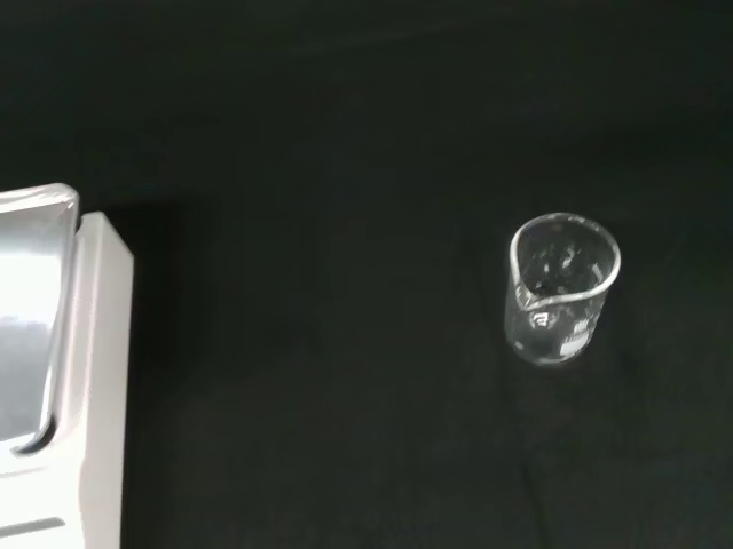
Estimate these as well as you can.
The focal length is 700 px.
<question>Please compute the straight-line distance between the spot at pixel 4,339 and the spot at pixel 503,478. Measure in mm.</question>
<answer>Roughly 272 millimeters in a straight line.</answer>
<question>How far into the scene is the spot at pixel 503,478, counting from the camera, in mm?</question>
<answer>Looks like 374 millimeters.</answer>
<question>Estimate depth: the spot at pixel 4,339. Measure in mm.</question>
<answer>367 millimeters or so.</answer>
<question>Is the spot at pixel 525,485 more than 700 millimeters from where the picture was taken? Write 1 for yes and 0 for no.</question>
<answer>0</answer>
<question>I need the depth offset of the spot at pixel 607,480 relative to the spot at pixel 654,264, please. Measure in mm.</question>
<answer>About -70 millimeters.</answer>
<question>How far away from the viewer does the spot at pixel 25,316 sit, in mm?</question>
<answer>The depth is 374 millimeters.</answer>
